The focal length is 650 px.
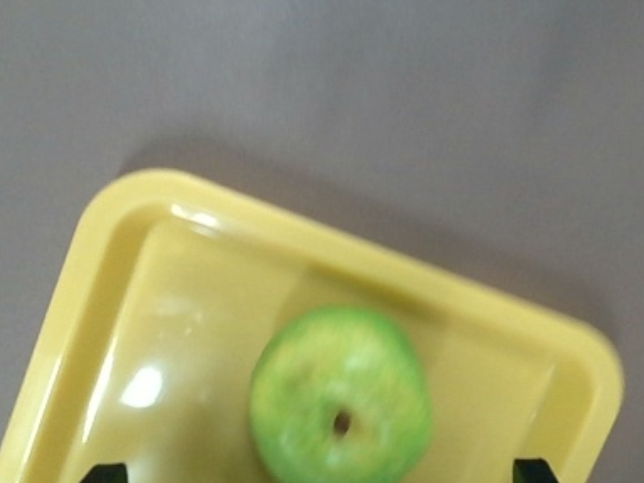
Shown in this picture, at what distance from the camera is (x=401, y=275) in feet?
0.947

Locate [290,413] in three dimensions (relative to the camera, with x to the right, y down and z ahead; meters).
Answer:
(-0.012, 0.067, 0.258)

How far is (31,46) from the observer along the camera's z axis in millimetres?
293

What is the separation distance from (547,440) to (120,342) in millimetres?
216

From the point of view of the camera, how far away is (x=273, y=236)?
0.284 m

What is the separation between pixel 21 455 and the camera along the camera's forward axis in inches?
11.65

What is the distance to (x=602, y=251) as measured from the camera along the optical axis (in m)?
0.321

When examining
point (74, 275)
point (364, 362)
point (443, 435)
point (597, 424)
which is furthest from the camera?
point (443, 435)

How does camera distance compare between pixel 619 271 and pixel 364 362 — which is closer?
pixel 364 362

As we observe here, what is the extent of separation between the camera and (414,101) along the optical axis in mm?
304

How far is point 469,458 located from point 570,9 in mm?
230

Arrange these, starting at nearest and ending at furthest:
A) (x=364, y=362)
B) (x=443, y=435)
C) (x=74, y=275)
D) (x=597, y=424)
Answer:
(x=364, y=362), (x=74, y=275), (x=597, y=424), (x=443, y=435)

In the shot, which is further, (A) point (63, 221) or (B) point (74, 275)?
(A) point (63, 221)

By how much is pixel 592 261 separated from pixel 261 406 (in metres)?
0.180

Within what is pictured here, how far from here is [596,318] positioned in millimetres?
327

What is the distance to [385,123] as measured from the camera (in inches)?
12.03

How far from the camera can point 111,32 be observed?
294 millimetres

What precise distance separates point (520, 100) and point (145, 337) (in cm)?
21.2

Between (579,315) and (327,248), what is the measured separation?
0.140 metres

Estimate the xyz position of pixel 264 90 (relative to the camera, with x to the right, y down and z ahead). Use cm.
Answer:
(-2.6, -6.9, 30.1)

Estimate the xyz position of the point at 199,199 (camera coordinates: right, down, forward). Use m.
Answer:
(-0.051, -0.018, 0.279)

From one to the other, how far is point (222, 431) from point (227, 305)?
2.54 inches
